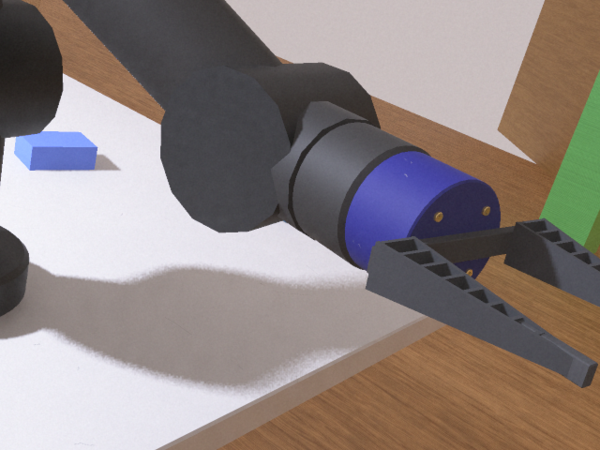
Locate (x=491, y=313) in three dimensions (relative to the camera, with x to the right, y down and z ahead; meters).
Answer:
(0.076, 0.035, 0.313)

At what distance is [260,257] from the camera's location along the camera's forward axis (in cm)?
78.4

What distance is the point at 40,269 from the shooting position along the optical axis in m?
0.65

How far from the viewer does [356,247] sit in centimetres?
40.0

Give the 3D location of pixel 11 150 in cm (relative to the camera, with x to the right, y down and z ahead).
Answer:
(-32.0, -8.3, 87.5)

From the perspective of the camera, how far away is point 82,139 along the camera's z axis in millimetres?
886

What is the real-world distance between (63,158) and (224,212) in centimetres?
44.5

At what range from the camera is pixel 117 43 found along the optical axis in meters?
0.48

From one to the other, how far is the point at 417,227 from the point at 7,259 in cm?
34.9

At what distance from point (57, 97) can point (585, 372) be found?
0.40 m

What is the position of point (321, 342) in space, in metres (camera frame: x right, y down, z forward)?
(0.018, 0.099, 0.660)

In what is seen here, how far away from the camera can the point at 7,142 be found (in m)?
0.90

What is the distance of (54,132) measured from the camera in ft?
2.90

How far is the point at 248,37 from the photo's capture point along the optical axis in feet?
1.58

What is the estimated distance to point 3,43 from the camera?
0.51 meters
